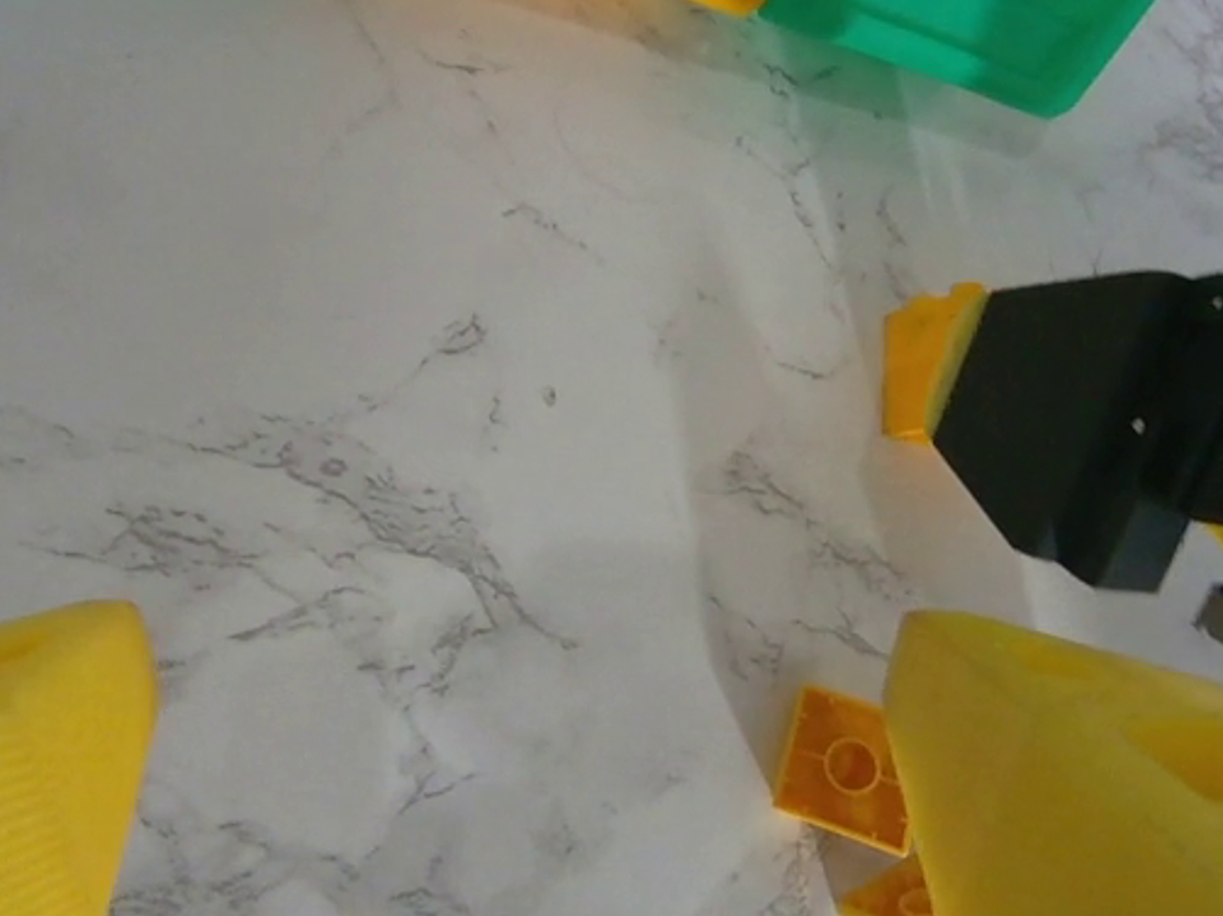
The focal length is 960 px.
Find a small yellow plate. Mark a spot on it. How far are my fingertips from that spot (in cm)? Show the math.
Where the fingertips would meet: pixel (520, 654), depth ≈ 9.5 cm
Small yellow plate: pixel (846, 763), depth ≈ 23.4 cm
Ahead = object depth − fingertip depth = 23.4 − 9.5 = 13.9 cm
Right of the fingertips ≈ 8.2 cm
Down from the fingertips ≈ 7.1 cm
Straight-line distance = √(ahead² + right² + down²) = √(13.9² + 8.2² + 7.1²) = 17.6 cm
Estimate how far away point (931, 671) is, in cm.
8.5
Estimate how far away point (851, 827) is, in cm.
22.7
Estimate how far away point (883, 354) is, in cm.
28.8
